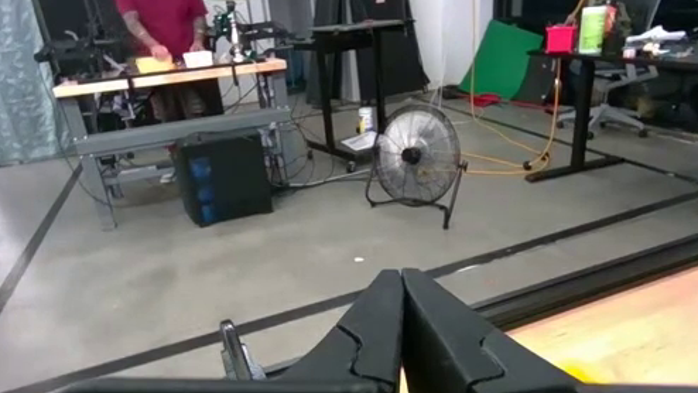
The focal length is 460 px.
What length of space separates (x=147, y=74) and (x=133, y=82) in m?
0.12

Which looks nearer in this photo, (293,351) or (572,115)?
(293,351)

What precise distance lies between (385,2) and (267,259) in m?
2.06

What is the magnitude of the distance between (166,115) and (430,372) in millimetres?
2932

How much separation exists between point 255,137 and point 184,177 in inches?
16.83

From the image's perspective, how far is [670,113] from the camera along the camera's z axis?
3369 millimetres

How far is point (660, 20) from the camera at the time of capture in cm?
324.4

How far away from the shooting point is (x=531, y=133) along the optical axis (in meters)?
3.60

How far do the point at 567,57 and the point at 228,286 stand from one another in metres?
1.99

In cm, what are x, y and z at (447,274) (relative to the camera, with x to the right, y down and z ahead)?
(40.7, 32.7, 188.8)

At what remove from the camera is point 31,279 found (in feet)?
7.15

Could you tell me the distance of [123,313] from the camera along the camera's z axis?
185.1cm

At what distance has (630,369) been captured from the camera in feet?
0.98

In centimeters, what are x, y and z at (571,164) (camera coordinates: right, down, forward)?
(136.9, -19.4, 279.6)

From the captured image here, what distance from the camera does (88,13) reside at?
2891 millimetres

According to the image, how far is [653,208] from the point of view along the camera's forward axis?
7.443ft

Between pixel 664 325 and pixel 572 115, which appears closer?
pixel 664 325

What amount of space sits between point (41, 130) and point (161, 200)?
1687 millimetres

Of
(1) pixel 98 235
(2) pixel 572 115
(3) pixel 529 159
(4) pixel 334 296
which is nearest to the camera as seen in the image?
(4) pixel 334 296

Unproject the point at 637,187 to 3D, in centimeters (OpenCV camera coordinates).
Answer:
(161.2, -5.0, 251.8)

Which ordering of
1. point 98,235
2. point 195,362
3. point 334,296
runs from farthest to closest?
1. point 98,235
2. point 334,296
3. point 195,362

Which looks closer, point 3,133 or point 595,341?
point 595,341

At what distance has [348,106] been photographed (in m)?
4.06
